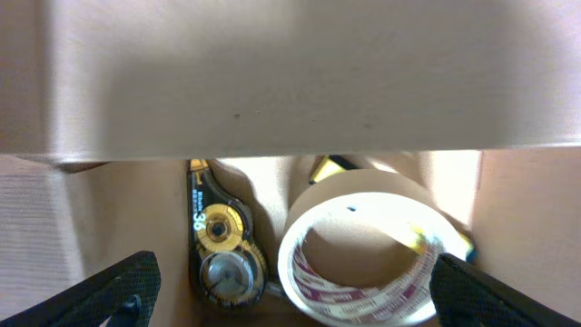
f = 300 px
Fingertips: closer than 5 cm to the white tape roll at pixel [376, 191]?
No

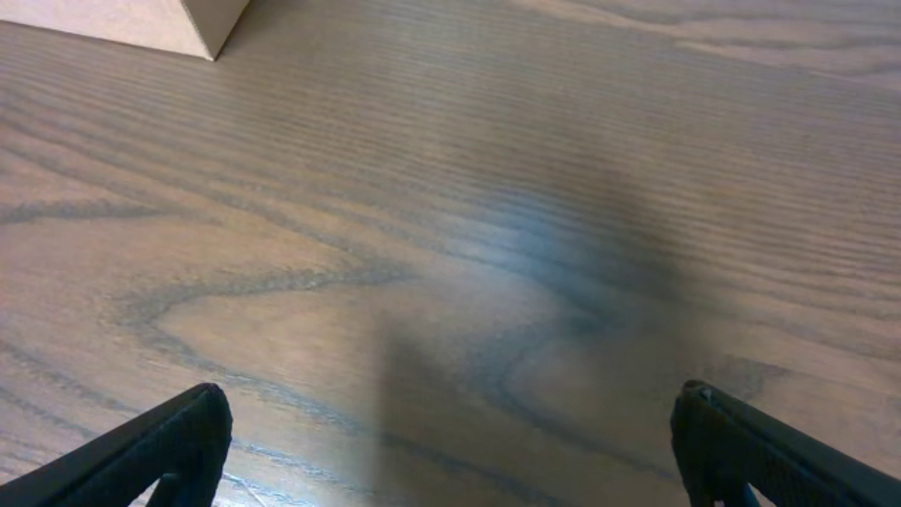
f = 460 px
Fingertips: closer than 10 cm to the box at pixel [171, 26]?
No

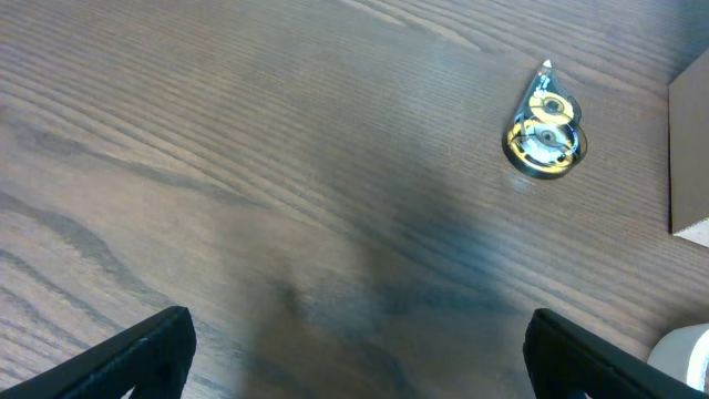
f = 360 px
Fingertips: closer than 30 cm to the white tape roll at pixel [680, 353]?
Yes

